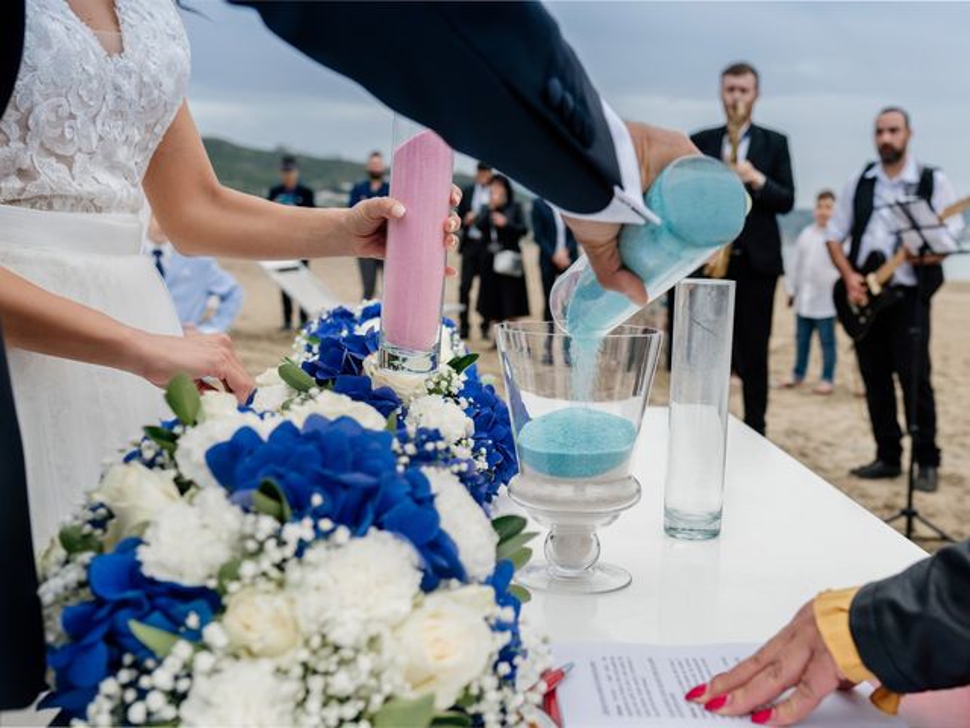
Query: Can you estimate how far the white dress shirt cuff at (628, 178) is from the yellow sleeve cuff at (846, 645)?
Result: ~0.364 m.
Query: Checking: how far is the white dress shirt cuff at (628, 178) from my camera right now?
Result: ~1.157 m.
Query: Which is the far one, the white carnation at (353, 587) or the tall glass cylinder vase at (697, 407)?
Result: The tall glass cylinder vase.
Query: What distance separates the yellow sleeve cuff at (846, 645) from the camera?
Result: ~1.152 m.
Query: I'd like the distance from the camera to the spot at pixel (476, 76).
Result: ~1.078 m.
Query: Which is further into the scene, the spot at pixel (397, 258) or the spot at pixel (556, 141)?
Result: The spot at pixel (397, 258).
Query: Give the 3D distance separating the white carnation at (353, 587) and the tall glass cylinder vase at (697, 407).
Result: ~0.690 m.
